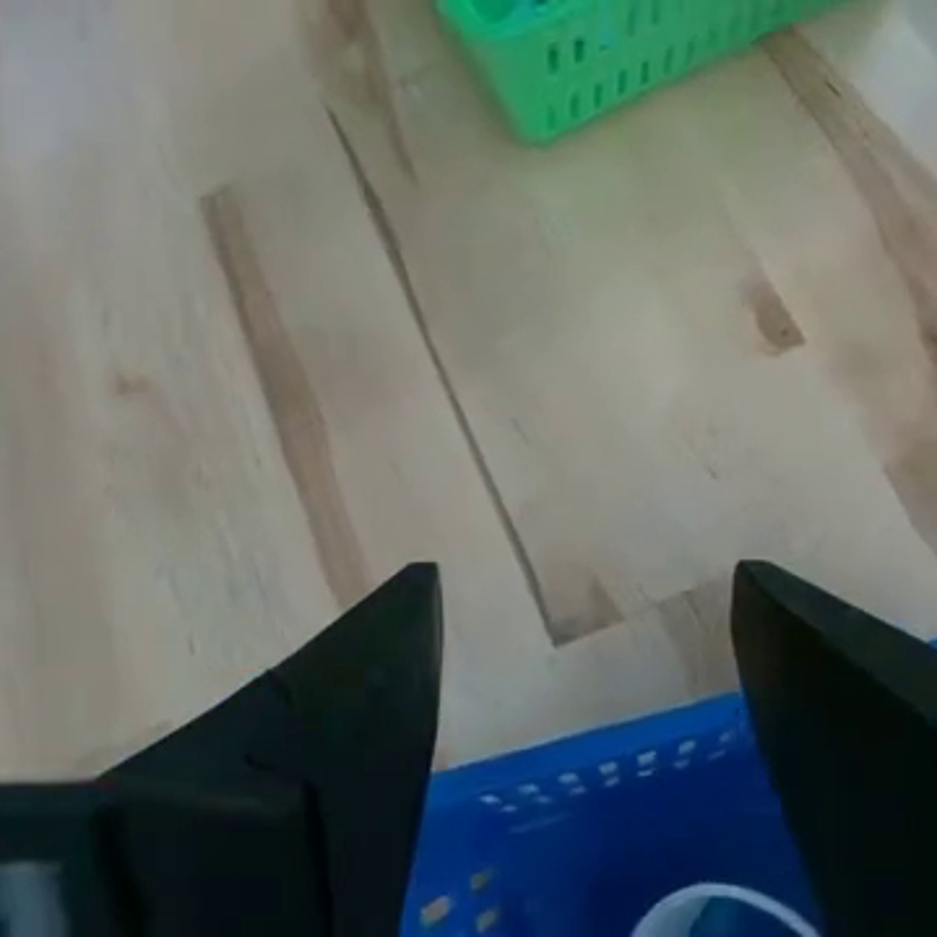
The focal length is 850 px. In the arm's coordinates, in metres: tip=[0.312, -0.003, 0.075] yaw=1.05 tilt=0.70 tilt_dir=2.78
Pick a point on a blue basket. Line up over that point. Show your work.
Blue basket: at (683, 805)
Where the gripper would land: (625, 675)
Error right in the image ≈ 0.012 m
Error up in the image ≈ -0.027 m
Image right, in the arm's axes = (cos(yaw), sin(yaw)) = (cos(1.05), sin(1.05)) = (0.498, 0.867)
Image up, in the arm's axes = (-sin(yaw), cos(yaw)) = (-0.867, 0.498)
Move = error right × image right + error up × image up = 0.012 × (0.498, 0.867) + (-0.027) × (-0.867, 0.498) = (0.029, -0.003) m
Target = tip + move = (0.312, -0.003) + (0.029, -0.003) = (0.341, -0.006) m
Distance to move = √(0.029² + (-0.003)²) = 0.029 m
Lined up before the move (within 0.02 m)? 0.029 ≥ 0.02, so no
